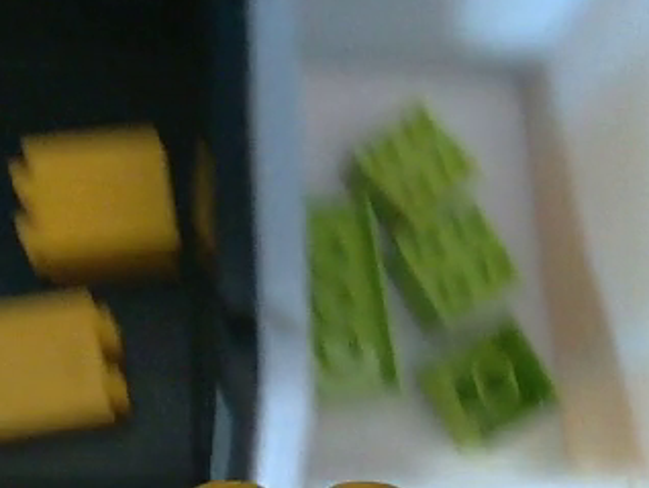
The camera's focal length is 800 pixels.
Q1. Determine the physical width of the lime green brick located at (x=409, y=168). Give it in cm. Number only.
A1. 3.4

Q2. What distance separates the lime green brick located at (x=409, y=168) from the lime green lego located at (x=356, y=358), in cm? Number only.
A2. 6.4

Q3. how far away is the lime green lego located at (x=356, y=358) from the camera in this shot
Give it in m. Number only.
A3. 0.247

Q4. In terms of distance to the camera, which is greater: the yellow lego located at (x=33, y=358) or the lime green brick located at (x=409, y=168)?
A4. lime green brick

